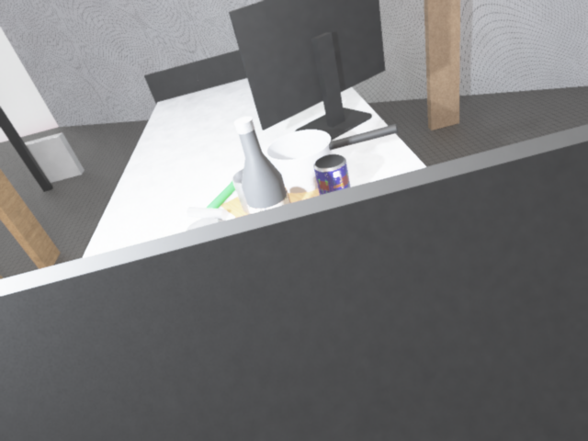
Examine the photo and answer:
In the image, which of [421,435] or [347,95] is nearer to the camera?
[421,435]

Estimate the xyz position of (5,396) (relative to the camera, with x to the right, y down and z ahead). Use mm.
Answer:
(-230, 140, 322)

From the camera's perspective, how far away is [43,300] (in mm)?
276

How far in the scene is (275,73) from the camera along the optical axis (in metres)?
1.132

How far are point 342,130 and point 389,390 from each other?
97.3 cm

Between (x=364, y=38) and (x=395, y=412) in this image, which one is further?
(x=364, y=38)

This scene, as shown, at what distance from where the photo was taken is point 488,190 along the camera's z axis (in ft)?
0.904

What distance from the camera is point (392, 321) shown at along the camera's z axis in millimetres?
335

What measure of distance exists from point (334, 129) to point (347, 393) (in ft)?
3.300

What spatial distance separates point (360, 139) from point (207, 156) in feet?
1.935

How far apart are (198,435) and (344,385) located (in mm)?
148

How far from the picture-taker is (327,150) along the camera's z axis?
1001mm

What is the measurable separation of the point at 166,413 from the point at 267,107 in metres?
0.936

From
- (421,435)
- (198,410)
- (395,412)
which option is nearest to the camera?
(198,410)

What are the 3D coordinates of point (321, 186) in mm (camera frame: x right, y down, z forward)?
(60, -77, 901)

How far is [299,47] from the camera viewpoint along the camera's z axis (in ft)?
3.768

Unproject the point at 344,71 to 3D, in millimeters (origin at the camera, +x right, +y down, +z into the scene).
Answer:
(157, -469, 1272)

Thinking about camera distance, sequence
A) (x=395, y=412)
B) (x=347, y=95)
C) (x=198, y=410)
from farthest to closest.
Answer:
(x=347, y=95)
(x=395, y=412)
(x=198, y=410)

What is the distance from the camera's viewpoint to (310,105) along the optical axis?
1.243 metres

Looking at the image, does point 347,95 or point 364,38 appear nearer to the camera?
point 364,38

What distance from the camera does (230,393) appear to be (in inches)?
14.13

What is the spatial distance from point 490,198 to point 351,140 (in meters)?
0.722

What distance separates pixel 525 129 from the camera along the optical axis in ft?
8.211
